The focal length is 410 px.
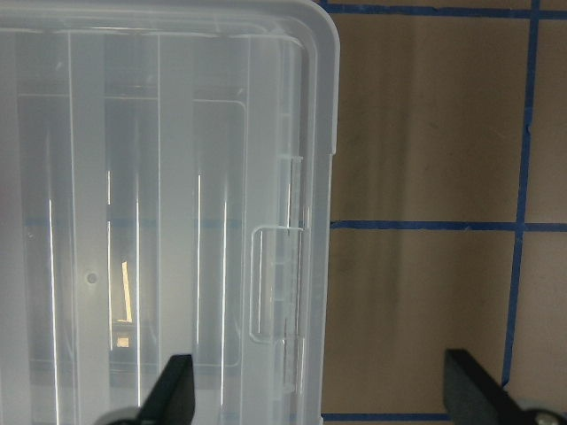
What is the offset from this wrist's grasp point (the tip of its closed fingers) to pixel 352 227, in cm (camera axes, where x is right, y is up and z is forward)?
(6.5, 4.1, 31.6)

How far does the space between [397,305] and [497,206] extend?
163 millimetres

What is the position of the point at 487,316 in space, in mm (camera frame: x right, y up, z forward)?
(242, -125, 493)

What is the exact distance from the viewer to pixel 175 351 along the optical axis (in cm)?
41.9

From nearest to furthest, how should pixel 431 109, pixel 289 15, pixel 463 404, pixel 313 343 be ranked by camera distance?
pixel 463 404, pixel 289 15, pixel 313 343, pixel 431 109

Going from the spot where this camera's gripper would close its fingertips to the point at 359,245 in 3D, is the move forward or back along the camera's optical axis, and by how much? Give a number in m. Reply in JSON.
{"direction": "forward", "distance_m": 0.319}

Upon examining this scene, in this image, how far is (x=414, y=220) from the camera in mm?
477

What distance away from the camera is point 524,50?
0.458m

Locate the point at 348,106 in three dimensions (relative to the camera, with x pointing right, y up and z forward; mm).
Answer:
(71, 118, 460)

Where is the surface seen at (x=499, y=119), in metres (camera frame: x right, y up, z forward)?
(0.242, 0.105, 0.466)

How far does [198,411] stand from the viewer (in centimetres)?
42.3

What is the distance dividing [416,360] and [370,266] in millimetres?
131

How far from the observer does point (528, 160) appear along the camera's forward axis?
0.472 m

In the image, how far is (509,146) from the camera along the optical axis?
470 mm

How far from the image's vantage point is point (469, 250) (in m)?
0.483

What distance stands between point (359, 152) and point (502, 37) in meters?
0.203

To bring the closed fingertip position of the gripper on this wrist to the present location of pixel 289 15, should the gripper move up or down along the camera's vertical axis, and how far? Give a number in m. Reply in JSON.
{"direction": "up", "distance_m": 0.194}

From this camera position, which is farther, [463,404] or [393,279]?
[393,279]

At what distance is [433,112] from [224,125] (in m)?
0.235

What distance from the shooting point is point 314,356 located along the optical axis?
0.321 metres

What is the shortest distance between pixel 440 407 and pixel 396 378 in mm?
69

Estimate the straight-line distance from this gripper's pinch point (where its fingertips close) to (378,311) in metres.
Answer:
0.348

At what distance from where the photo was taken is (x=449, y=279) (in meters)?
0.486

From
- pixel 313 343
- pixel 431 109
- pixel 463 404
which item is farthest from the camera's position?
pixel 431 109

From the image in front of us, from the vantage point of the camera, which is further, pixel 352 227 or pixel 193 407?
pixel 352 227

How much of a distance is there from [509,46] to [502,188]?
0.519 feet

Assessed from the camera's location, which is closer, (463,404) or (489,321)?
(463,404)
